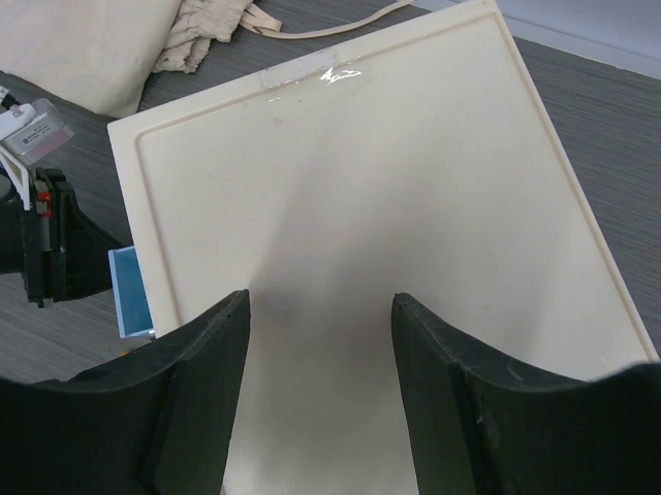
1. the depth at pixel 244,24 in centimetres? Tell me briefly.
44 centimetres or so.
2. Estimate the distance that separates pixel 112,84 and pixel 244,24. Use centimetres. Tell me briefly.
Estimated: 15 centimetres.
3. Looking at this photo, what's the depth of pixel 112,84 in centimetres? Tell me briefly.
Approximately 41 centimetres.
4. From where this photo was taken, how far away is pixel 521,86 in centimetres? Tell me briefly.
Its depth is about 16 centimetres.
5. the depth at pixel 491,307 in centimetres? Tell me briefly.
I'd say 15 centimetres.
6. How far back from the lens is pixel 638,294 in centimetres? Tell me briefly.
It's roughly 36 centimetres from the lens.
7. Depth reading at pixel 339,444 in centimetres? Tell me briefly.
Roughly 14 centimetres from the viewpoint.
8. Say the depth of pixel 518,320. Use centimetres. Tell me briefly.
Around 15 centimetres.
